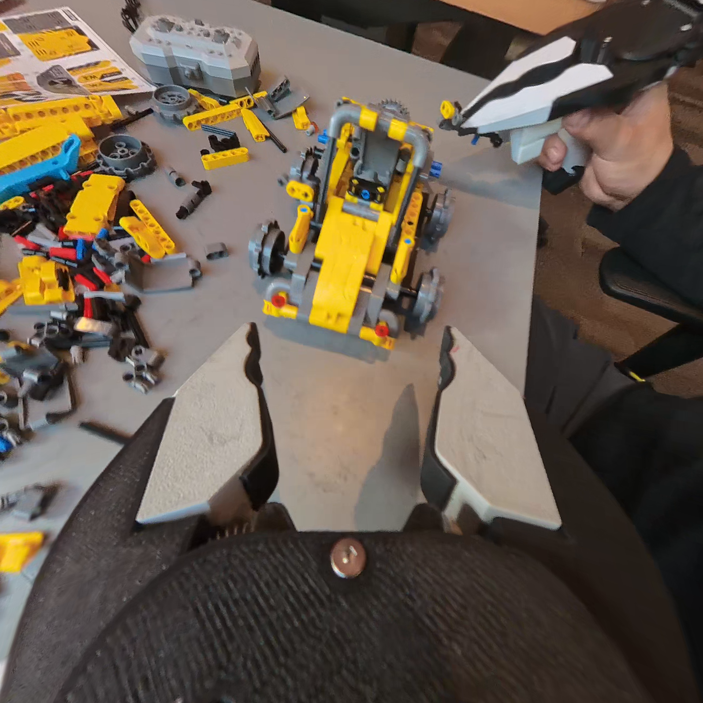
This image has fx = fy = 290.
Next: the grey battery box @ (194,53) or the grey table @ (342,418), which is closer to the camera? grey table
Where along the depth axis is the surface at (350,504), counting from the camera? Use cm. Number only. 16.6
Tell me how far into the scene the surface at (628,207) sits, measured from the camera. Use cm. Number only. 29.4
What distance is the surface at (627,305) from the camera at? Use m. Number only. 1.161
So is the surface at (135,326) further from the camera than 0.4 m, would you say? No
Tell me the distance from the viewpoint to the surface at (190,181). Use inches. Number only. 9.6
